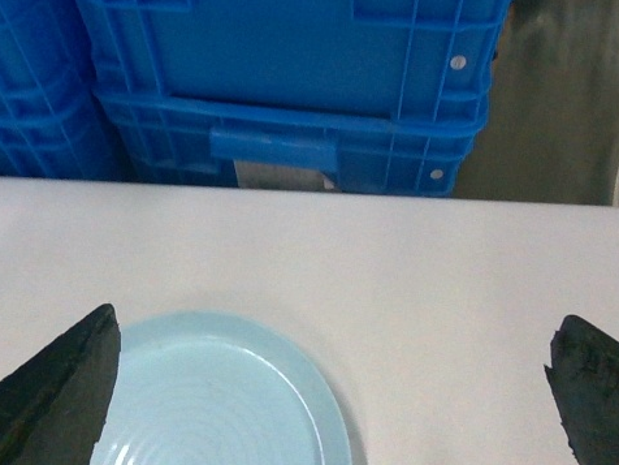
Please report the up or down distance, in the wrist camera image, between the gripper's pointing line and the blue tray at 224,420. down 18.5 cm
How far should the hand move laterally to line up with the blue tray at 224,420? left 4.7 cm
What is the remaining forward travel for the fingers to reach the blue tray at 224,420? 12.0 cm
